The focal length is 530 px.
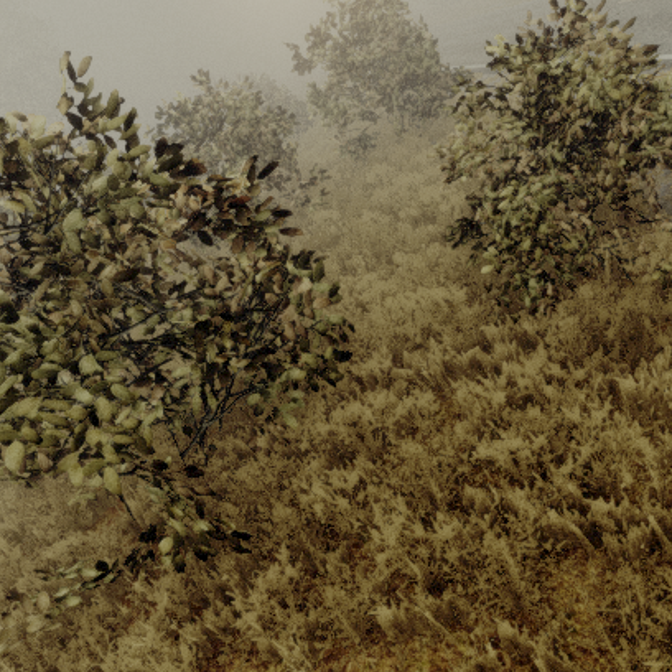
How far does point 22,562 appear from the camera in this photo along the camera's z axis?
5.11 meters

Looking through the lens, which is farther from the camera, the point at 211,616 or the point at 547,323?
the point at 547,323

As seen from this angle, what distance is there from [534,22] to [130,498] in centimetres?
623

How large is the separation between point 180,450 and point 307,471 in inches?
61.4

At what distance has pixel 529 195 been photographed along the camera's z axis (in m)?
4.84

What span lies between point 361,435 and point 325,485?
2.86 ft

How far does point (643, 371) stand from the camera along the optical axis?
12.7 feet

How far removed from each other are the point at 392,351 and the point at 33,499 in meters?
4.03

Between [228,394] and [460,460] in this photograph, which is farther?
[228,394]

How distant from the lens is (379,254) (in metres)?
7.98

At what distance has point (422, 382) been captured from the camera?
505cm

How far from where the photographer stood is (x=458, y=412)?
4.81 metres

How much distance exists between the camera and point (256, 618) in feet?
11.0

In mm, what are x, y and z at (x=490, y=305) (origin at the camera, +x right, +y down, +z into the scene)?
(1611, -330, 5580)

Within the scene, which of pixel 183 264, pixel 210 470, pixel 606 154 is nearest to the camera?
pixel 606 154

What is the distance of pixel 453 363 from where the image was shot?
16.7ft

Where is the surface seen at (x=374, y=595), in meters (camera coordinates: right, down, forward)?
(0.24, 1.65, 3.44)

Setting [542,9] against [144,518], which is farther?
[542,9]

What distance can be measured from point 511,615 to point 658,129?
4.11 meters

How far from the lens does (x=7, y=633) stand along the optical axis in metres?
3.61

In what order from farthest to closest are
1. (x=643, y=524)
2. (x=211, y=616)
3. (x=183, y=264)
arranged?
(x=183, y=264) > (x=211, y=616) > (x=643, y=524)

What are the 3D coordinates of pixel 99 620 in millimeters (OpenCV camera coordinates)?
(-1952, 2332, 4379)
